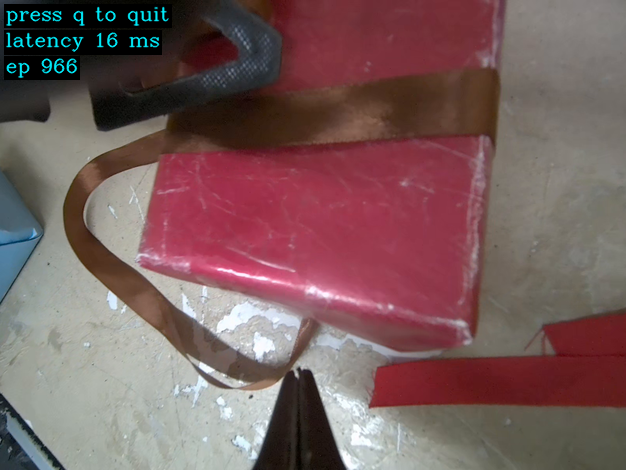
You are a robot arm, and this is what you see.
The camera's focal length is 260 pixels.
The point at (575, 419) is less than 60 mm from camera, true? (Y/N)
N.
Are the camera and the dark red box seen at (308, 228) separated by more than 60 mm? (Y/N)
Y.
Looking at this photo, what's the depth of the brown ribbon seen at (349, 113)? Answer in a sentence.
The scene depth at the brown ribbon seen at (349, 113) is 94 mm.
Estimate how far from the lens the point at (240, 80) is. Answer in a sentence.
The distance between the lens and the point at (240, 80) is 97 mm.
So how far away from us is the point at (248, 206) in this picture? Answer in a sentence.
The point at (248, 206) lies at roughly 98 mm from the camera.
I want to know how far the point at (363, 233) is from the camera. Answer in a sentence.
The point at (363, 233) is at a depth of 85 mm.
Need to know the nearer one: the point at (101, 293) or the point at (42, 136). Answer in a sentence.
Of the point at (42, 136) and the point at (101, 293), the one nearer the lens is the point at (101, 293).
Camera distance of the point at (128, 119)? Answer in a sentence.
The point at (128, 119) lies at roughly 103 mm from the camera.
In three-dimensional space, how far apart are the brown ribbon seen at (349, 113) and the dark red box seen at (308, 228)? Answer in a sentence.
From the brown ribbon seen at (349, 113) to the dark red box seen at (308, 228) it is 40 mm.
